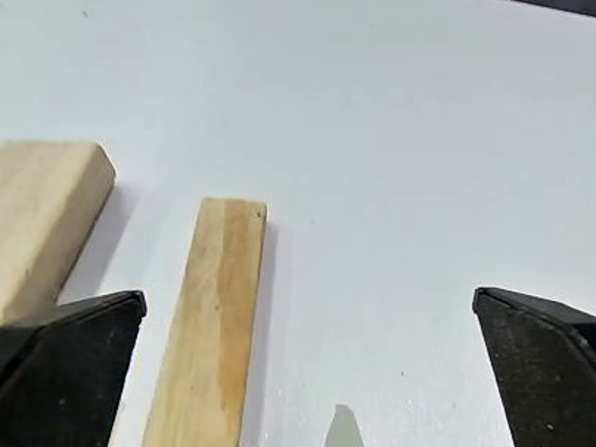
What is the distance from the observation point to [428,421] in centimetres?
13.4

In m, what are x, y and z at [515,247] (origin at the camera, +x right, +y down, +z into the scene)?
(0.091, 0.010, 0.187)

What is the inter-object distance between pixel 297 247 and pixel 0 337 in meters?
0.119

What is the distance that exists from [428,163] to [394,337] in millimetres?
97

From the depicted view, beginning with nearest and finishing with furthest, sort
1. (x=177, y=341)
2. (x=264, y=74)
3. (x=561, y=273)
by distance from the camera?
(x=177, y=341) < (x=561, y=273) < (x=264, y=74)

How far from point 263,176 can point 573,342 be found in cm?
15.0

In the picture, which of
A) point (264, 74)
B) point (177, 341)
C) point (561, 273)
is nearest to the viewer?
point (177, 341)

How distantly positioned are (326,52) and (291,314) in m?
0.173

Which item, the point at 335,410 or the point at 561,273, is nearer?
the point at 335,410

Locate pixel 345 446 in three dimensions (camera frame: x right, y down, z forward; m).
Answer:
(0.014, 0.066, 0.127)

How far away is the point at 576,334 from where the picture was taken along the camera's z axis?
6.6 cm

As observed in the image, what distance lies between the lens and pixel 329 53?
0.880 ft

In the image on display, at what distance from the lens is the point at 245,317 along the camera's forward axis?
0.458ft

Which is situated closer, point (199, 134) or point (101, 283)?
point (101, 283)

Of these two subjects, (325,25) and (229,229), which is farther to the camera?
(325,25)

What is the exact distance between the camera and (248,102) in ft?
0.760

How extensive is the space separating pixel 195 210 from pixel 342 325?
0.076 meters

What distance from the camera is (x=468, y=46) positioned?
0.950 feet

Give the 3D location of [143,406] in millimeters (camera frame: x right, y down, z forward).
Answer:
(-46, 55, 129)

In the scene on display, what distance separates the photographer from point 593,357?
6.2 cm

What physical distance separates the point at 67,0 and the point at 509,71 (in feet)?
0.849

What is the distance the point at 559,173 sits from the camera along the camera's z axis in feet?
0.724

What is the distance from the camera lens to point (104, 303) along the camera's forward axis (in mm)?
84
